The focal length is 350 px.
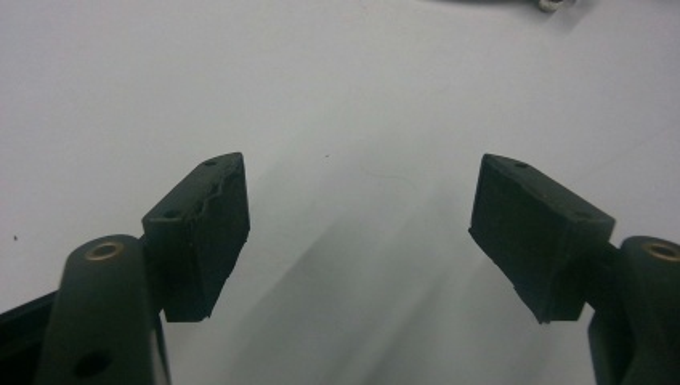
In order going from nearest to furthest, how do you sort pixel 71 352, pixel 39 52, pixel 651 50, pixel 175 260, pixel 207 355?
pixel 71 352
pixel 175 260
pixel 207 355
pixel 651 50
pixel 39 52

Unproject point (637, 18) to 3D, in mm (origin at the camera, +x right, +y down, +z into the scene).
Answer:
(151, -89, 176)

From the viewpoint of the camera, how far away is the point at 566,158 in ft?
0.451

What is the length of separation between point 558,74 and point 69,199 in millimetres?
219

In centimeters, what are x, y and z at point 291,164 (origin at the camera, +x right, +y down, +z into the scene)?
(-2.0, -1.2, 14.2)

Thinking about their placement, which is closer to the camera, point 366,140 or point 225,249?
point 225,249

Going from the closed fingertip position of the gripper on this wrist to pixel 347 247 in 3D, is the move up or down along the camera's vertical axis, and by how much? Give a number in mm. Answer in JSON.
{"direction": "down", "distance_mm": 24}

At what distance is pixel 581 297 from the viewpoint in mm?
75

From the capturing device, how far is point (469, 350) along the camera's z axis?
4.13 inches

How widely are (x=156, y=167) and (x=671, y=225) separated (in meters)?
0.196

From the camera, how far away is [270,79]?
0.551ft

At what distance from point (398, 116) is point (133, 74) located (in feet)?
0.440

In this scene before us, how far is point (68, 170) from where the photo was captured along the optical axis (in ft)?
0.480

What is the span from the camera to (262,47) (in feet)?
0.590

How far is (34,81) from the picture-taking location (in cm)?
17.6

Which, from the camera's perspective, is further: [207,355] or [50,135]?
[50,135]

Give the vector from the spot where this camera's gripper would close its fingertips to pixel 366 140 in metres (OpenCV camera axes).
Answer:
(0.006, -0.017, 0.039)

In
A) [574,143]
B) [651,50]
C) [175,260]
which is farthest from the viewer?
[651,50]

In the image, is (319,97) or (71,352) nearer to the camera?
(71,352)

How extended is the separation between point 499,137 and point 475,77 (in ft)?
0.116

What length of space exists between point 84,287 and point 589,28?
0.752ft

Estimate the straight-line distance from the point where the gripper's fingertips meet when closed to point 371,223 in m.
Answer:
0.026

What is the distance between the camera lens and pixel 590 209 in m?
0.073

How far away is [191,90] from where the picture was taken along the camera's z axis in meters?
0.167

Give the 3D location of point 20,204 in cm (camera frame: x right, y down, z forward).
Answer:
(-12.9, 0.5, 13.9)

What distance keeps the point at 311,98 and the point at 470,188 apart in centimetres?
8.0

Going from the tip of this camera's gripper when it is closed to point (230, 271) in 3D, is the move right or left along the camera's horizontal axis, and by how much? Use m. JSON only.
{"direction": "left", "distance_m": 0.034}
